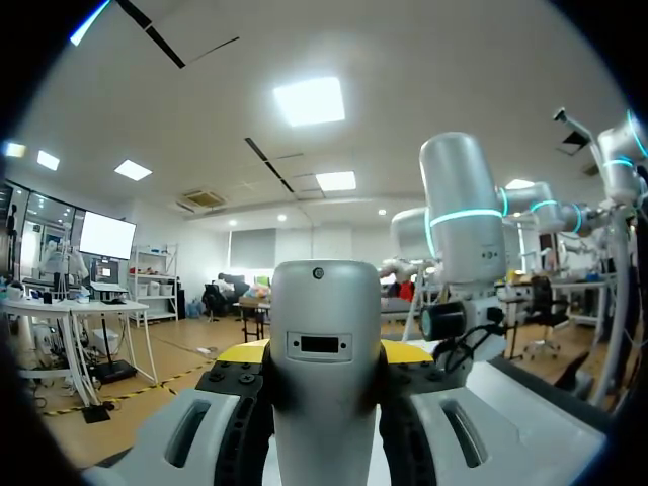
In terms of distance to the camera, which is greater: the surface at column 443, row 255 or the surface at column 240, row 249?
the surface at column 240, row 249
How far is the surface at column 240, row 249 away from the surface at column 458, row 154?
6.13 metres
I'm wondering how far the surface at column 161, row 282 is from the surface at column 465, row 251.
5.31 metres
